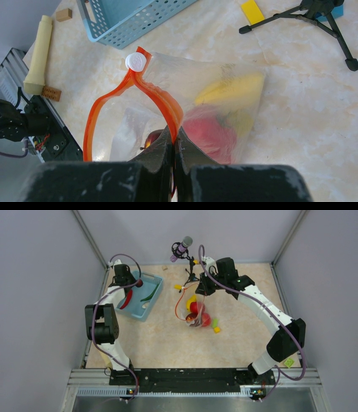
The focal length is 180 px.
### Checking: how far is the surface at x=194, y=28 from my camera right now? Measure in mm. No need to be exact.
394 mm.

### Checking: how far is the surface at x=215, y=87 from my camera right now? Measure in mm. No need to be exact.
357 mm.

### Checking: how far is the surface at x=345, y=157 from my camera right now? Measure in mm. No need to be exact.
291 mm.

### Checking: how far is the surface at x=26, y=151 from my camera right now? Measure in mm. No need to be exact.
533 mm.

